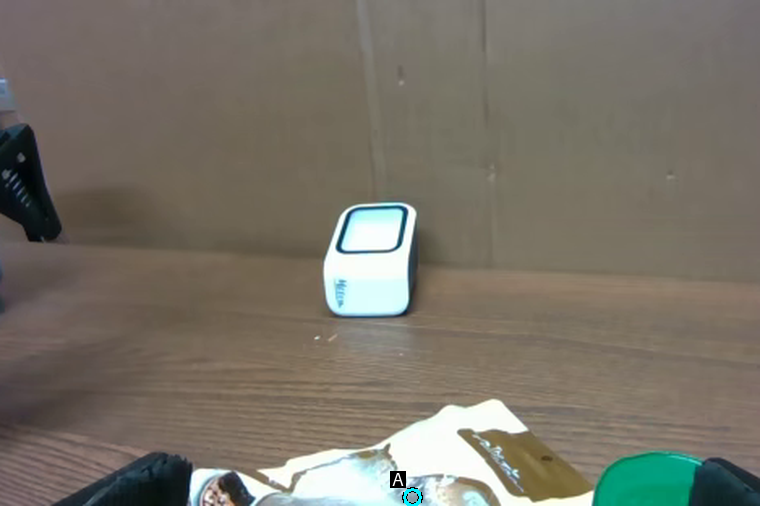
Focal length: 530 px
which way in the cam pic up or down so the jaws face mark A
down

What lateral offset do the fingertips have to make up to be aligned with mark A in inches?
left 0.7

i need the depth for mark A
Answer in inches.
12.0

